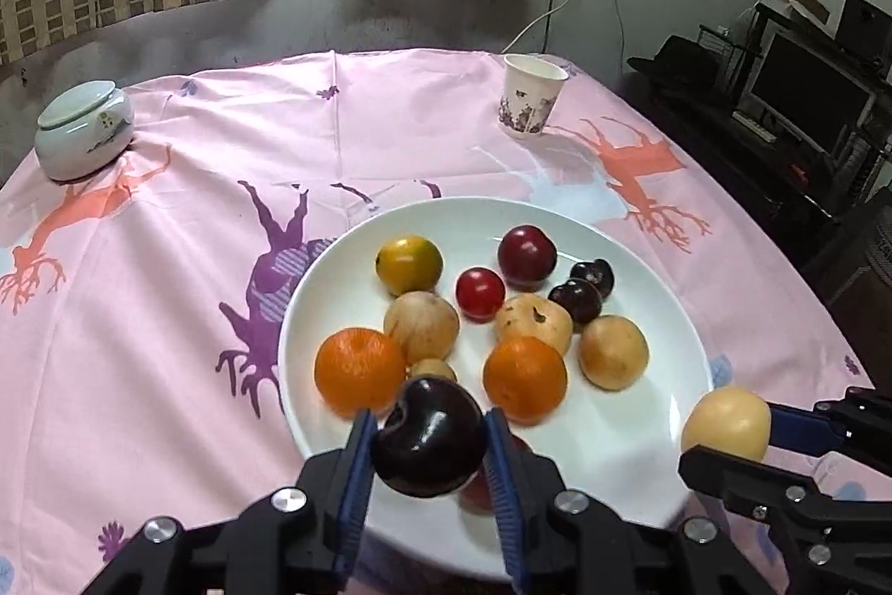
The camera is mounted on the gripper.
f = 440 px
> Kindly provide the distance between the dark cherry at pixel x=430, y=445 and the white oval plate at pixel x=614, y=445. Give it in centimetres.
17 centimetres
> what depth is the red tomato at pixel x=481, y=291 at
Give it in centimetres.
26 centimetres
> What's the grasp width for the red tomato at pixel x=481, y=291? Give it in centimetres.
3 centimetres
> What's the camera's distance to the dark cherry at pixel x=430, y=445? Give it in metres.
0.10 metres
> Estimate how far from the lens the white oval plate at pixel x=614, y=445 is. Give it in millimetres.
225 millimetres
